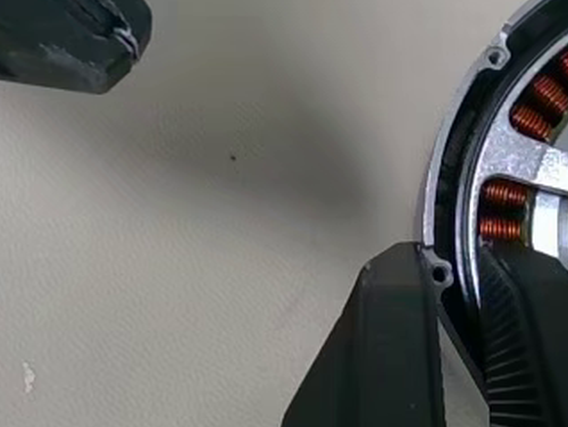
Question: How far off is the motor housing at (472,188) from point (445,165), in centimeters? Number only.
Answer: 0.6

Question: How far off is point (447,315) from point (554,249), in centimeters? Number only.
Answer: 1.9

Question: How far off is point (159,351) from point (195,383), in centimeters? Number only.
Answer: 0.8

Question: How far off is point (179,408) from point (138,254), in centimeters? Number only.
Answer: 2.7

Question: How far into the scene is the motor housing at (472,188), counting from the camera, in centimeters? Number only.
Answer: 10.5

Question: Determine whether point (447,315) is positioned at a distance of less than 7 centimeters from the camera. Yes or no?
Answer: no

